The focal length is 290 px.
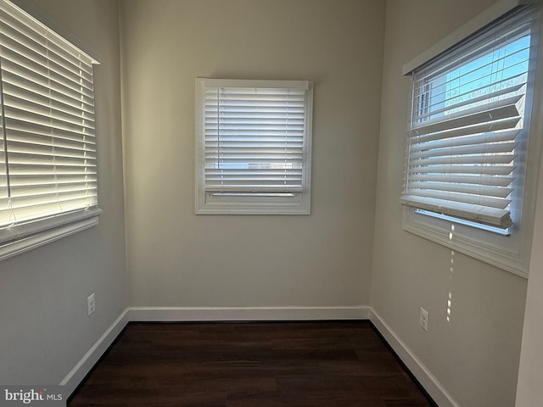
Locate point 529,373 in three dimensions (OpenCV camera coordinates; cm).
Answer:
(67, 44, 77)

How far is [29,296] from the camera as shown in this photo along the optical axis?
1362 mm

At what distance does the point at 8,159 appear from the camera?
1223mm

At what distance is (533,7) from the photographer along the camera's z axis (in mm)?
1131

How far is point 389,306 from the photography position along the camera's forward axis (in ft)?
7.36

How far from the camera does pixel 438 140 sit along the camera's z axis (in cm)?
167

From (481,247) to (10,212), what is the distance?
81.1 inches

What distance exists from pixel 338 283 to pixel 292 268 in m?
0.43

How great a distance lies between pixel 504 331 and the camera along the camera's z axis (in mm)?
1245

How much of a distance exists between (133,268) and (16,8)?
6.02 ft

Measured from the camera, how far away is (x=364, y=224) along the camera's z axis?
2.52 m

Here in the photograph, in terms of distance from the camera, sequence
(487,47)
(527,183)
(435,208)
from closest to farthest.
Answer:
(527,183)
(487,47)
(435,208)

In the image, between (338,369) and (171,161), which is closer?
(338,369)

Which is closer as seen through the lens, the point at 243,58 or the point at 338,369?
the point at 338,369

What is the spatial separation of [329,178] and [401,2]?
1.36 m

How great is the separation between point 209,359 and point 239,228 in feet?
3.23

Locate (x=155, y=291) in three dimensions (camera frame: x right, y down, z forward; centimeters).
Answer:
(-98, 74, 249)

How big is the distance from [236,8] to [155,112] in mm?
1019

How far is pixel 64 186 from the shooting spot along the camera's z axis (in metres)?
1.58

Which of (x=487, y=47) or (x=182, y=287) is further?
(x=182, y=287)

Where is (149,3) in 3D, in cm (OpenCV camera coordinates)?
(-93, -152, 224)

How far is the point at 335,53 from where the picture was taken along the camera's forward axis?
2.36m

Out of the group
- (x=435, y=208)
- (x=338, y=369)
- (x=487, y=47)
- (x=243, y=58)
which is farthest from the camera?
(x=243, y=58)
